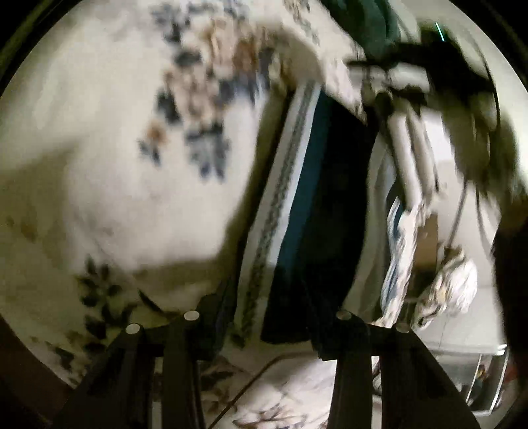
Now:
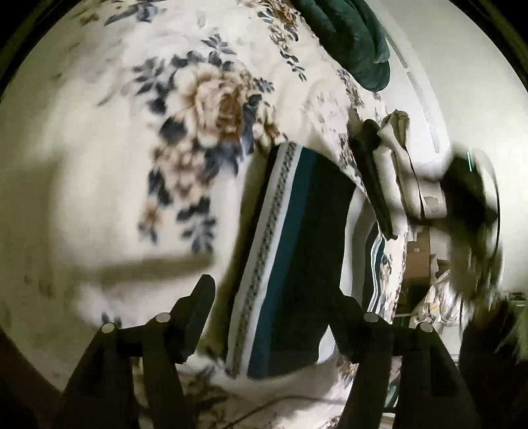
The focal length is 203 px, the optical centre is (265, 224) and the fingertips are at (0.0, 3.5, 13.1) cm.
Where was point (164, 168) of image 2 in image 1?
[175, 91]
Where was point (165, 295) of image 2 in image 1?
[163, 226]
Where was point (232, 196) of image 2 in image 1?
[248, 125]
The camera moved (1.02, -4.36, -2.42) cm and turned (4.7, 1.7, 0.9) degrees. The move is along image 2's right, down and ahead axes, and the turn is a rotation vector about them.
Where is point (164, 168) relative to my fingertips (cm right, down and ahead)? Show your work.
Match in image 1: (175, 91)
Lens distortion: too large to triangulate
Estimated depth: about 14.4 cm
Right of the camera: about -8.1 cm
Down from the camera: about -4.5 cm
Offset = (right, down, depth) - fingertips = (-8.1, -4.5, 14.4) - (0.0, 3.5, 13.1) = (-8.1, -8.0, 1.3) cm
Between the fingers? no
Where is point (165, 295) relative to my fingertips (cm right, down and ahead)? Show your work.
Match in image 1: (163, 226)
Lens distortion: too large to triangulate
Estimated depth: about 14.1 cm
Right of the camera: about -8.0 cm
Down from the camera: about 5.7 cm
Offset = (right, down, depth) - fingertips = (-8.0, 5.7, 14.1) - (0.0, 3.5, 13.1) = (-8.0, 2.2, 1.0) cm
Between the fingers? no
